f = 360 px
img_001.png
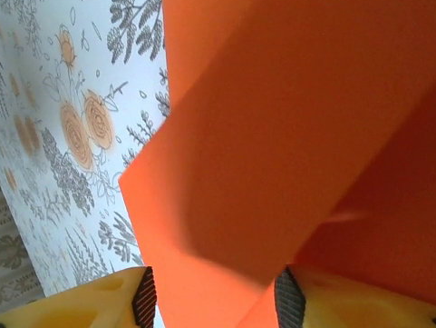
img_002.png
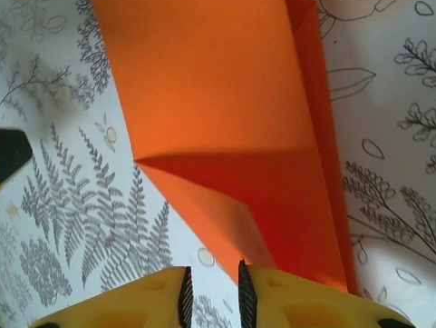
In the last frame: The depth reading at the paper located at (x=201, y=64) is 11.5 cm.
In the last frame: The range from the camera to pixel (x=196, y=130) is 12.6 cm.
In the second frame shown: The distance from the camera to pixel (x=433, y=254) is 9.6 cm.
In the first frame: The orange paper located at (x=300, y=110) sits 7.1 cm from the camera.
